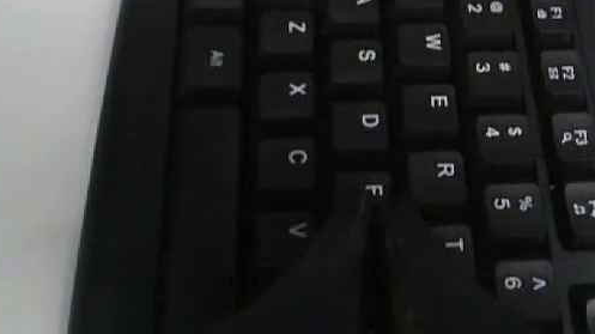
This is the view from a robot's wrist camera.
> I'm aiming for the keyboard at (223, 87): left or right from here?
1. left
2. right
1
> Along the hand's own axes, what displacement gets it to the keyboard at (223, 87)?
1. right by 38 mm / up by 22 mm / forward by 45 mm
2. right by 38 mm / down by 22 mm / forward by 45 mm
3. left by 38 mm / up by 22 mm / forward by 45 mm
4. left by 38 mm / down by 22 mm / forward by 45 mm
3
